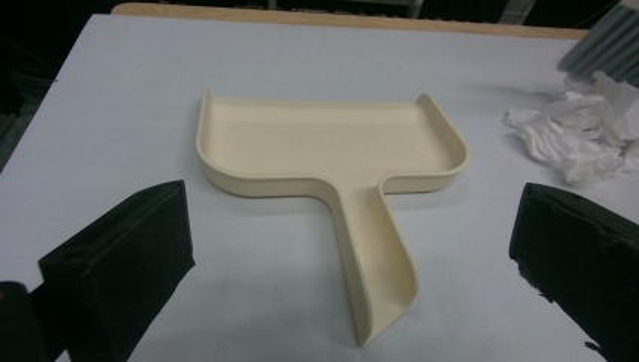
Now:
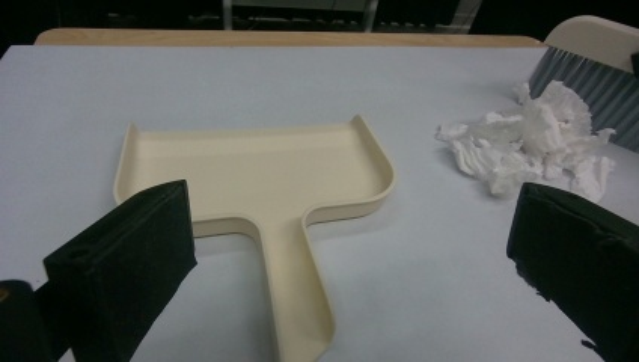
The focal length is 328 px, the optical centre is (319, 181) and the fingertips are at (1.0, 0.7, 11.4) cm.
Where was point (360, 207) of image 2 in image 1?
[433, 180]
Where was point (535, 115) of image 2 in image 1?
[618, 97]
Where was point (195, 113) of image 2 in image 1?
[264, 83]
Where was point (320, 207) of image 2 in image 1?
[394, 176]
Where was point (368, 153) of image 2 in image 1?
[436, 131]
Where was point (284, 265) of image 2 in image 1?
[362, 227]
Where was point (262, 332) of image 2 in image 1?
[341, 291]
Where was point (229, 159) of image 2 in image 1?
[301, 125]
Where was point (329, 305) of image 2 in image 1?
[413, 268]
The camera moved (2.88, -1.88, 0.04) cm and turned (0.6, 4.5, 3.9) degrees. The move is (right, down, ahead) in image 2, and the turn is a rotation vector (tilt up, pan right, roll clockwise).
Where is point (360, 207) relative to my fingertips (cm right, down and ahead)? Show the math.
In image 1: (433, 180)
Lens distortion: small
Without the rotation = (433, 180) rotated by (-0.6, -4.5, -3.9) degrees = (405, 177)
Parallax in x = 405 - 360 = 45 px
Pixels from centre = 405 - 319 = 86 px
Depth = (focal length * move right - pixels from centre * move ahead) / parallax = (328 * 2.88 - 86 * 0.04) / 45 = (944.64 - 3.44) / 45 = 941.2 / 45 = 20.9 cm
Right of the camera = (x - centre x) * depth / focal length = (360 - 319) * 20.9 / 328 = 2.6 cm
Down from the camera = (y - centre y) * depth / focal length = (207 - 181) * 20.9 / 328 = 1.7 cm
Offset = (right, down, depth) - fingertips = (2.6, 1.7, 20.9) - (1.0, 0.7, 11.4) = (1.6, 1.0, 9.5) cm
Would closing now pinch that exact spot? no
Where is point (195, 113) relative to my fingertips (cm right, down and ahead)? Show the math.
In image 1: (264, 83)
Lens distortion: small
Without the rotation = (264, 83) rotated by (-0.6, -4.5, -3.9) degrees = (231, 90)
Parallax in x = 231 - 195 = 36 px
Pixels from centre = 231 - 319 = -88 px
Depth = (focal length * move right - pixels from centre * move ahead) / parallax = (328 * 2.88 - (-88) * 0.04) / 36 = (944.64 - (-3.52)) / 36 = 948.16 / 36 = 26.3 cm
Right of the camera = (x - centre x) * depth / focal length = (195 - 319) * 26.3 / 328 = -9.9 cm
Down from the camera = (y - centre y) * depth / focal length = (113 - 181) * 26.3 / 328 = -5.5 cm
Offset = (right, down, depth) - fingertips = (-9.9, -5.5, 26.3) - (1.0, 0.7, 11.4) = (-10.9, -6.2, 14.9) cm
Would closing now pinch that exact spot? no
